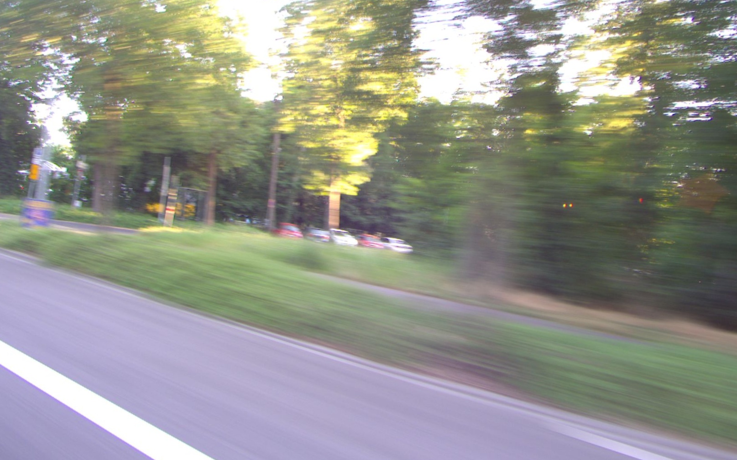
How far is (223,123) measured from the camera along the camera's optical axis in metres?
31.1

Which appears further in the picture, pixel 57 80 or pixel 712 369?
pixel 57 80

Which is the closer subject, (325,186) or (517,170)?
(517,170)

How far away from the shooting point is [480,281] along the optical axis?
5.81m

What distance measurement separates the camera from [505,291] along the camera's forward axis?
42.9 feet

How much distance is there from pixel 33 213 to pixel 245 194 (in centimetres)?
3622

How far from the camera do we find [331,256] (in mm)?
15955

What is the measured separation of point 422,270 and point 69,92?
35.1 feet

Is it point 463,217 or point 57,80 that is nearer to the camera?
point 57,80

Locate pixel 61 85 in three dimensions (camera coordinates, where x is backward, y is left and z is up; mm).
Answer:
(-12033, 8156, 3698)

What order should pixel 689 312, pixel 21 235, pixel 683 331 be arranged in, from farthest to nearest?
1. pixel 689 312
2. pixel 21 235
3. pixel 683 331

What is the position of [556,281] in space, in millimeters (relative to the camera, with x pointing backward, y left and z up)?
(-12685, -5326, -1393)

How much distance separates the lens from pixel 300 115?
22.7 feet

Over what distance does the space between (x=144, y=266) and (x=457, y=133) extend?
6.18m

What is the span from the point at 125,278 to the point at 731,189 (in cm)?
1259

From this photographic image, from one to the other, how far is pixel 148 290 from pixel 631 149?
7.94 meters

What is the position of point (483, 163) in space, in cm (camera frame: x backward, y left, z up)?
(-588, -150, 84)

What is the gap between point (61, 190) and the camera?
3689 cm

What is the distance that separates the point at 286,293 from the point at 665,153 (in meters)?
5.45

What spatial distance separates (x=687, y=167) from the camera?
1128 centimetres

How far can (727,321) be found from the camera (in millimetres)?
13019

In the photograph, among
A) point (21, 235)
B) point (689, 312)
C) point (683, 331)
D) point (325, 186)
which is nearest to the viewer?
point (683, 331)

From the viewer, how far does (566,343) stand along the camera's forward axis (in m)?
5.46
